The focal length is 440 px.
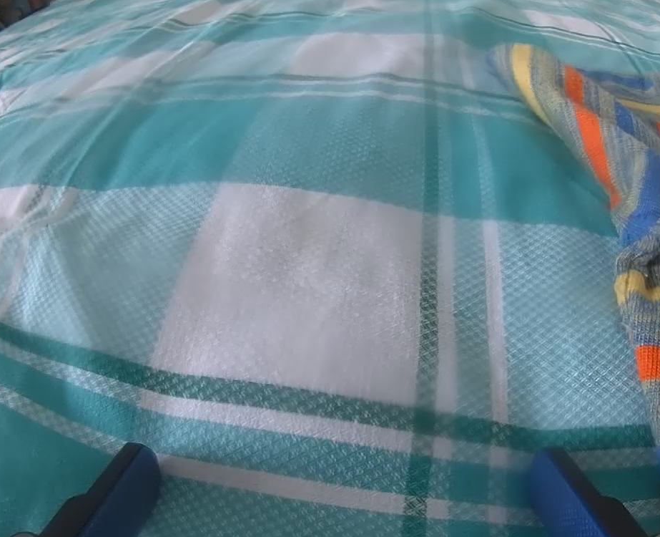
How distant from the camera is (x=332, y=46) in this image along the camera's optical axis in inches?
9.77

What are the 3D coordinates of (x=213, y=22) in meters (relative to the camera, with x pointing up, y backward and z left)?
(0.217, -0.335, 0.101)

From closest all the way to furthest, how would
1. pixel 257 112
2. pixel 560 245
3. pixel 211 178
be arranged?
pixel 560 245, pixel 211 178, pixel 257 112

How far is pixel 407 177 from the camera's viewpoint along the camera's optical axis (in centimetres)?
15.7

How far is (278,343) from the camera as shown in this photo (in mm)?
111

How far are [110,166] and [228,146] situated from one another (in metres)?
0.054

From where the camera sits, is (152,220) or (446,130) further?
(446,130)

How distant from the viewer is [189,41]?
0.296 meters

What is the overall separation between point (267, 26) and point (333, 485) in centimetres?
32.5

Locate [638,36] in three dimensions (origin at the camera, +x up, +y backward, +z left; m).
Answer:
(0.252, -0.325, -0.309)

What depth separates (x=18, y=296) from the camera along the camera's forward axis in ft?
0.413

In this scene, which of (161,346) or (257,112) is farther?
(257,112)

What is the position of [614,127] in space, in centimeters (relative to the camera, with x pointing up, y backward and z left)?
(6.0, -14.3, -11.1)

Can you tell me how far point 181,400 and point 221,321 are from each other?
0.025m

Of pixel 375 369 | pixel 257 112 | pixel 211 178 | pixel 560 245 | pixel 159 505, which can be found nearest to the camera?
pixel 159 505

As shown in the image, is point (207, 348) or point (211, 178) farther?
point (211, 178)

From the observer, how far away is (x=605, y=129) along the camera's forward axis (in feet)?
0.474

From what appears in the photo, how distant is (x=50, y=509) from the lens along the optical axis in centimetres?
7.7

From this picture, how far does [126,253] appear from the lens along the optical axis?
136 mm

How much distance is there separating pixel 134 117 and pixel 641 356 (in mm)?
235

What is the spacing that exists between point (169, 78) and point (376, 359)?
21.6cm

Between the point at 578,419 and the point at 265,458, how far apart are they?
0.247ft

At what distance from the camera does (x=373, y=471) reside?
0.087 meters
